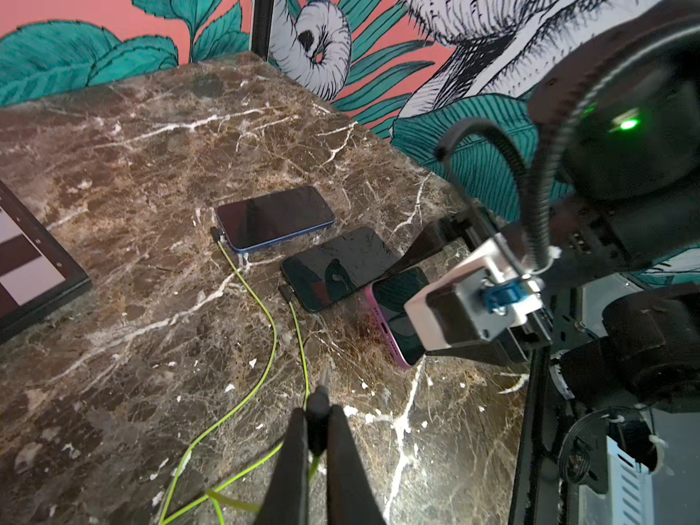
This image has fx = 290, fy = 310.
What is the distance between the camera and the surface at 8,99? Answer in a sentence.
The camera is 352 millimeters from the surface at 8,99.
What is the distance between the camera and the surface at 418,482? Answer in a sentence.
The camera is 270 millimeters from the surface at 418,482.
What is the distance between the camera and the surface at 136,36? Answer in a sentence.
The camera is 450 millimeters from the surface at 136,36.
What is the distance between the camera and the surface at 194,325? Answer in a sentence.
The camera is 270 millimeters from the surface at 194,325.
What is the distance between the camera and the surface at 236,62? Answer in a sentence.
The camera is 576 millimeters from the surface at 236,62.
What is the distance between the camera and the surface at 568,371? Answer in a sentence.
The camera is 368 millimeters from the surface at 568,371.
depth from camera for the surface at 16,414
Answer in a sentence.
It's 190 millimeters away.
